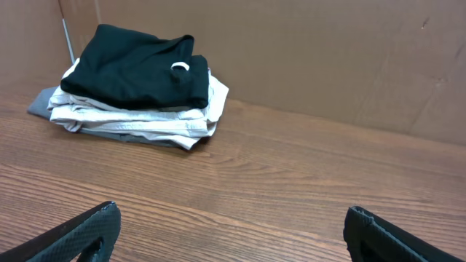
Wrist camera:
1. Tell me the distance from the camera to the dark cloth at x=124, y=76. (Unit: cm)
38.7 cm
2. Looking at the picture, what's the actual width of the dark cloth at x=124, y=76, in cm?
21.2 cm
